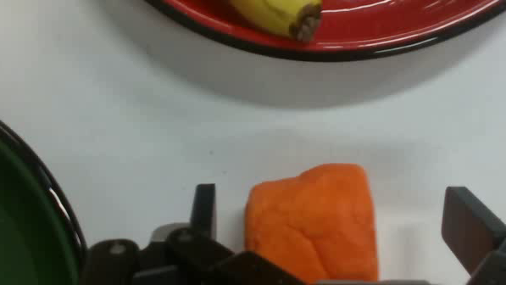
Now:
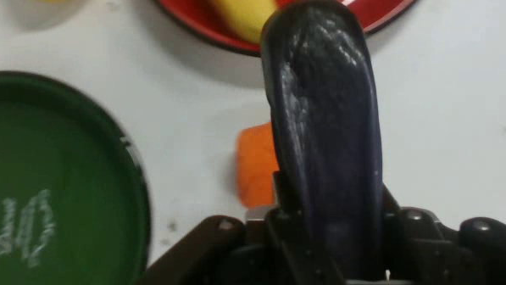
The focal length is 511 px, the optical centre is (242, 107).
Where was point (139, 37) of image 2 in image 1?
[88, 20]
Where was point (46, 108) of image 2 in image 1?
out of view
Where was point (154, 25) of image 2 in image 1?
[113, 2]
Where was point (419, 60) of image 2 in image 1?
out of view
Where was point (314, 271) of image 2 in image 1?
on the gripper
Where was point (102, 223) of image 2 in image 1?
out of view
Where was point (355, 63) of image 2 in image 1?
out of view
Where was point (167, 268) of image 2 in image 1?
on the gripper
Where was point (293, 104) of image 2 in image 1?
out of view
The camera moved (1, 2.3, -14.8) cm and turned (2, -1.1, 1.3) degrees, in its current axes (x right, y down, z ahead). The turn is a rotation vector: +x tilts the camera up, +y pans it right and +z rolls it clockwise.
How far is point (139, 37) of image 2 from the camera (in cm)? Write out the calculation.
Same point in image 1: (88, 20)
Lens distortion: small
Without the rotation = (88, 20) rotated by (-2, 1.1, -1.3) degrees = (98, 42)
Disparity in x = 98 - 139 = -41 px
Pixels from centre = 98 - 242 = -144 px
Depth = (focal length · move right - pixels from centre · move ahead) / disparity = (511 · 1 - (-144) · (-14.8)) / (-41) = (511 - 2131.2) / (-41) = -1620.2 / (-41) = 39.5 cm
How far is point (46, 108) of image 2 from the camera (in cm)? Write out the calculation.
Same point in image 1: out of view, so can't triangulate
Depth by eye ≈ 37.4 cm
